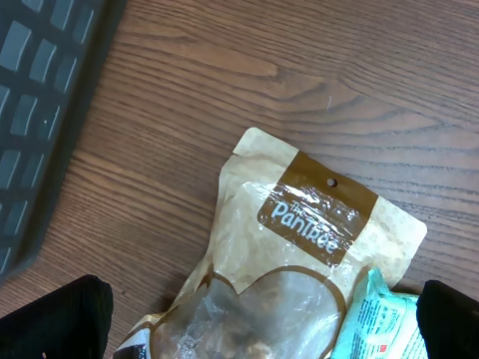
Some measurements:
Which half of the photo would a careless crop have to discard to lose the teal packet at (378,335), right or left? right
In a top-to-bottom list of what's in the photo, would the brown Panitee snack pouch at (307,229) be placed after the teal packet at (378,335)? no
